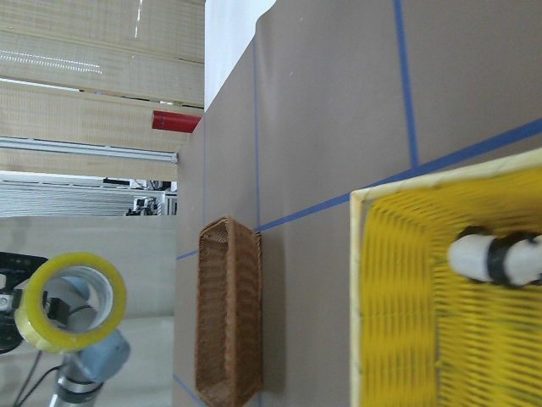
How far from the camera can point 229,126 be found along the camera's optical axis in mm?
793

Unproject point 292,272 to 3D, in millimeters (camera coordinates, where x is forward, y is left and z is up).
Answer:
(549, -30, -99)

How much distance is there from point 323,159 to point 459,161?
192 mm

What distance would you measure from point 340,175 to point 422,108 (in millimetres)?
127

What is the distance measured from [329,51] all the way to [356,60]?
2.37 inches

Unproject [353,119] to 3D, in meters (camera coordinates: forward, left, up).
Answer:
(0.455, -0.096, 0.096)

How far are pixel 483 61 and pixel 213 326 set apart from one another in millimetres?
614

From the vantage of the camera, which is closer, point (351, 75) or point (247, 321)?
point (351, 75)

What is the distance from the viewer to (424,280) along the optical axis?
351 mm

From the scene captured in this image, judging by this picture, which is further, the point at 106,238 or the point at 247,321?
the point at 106,238

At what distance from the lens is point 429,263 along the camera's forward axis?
0.354m

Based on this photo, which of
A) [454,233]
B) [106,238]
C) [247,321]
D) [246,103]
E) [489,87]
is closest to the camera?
[489,87]

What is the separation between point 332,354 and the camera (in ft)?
1.518

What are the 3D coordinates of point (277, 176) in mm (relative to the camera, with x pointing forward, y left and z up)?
(604, -10, 39)

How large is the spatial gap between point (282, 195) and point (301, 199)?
2.03 inches

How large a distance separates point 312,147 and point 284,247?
15.1 centimetres

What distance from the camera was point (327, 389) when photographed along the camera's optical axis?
466 millimetres

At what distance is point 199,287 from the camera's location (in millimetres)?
738

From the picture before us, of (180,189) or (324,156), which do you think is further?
(180,189)

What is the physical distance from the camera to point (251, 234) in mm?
660

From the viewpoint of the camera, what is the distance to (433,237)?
0.356 metres

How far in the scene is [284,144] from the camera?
0.593 meters

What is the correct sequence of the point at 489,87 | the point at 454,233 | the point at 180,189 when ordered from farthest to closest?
1. the point at 180,189
2. the point at 454,233
3. the point at 489,87
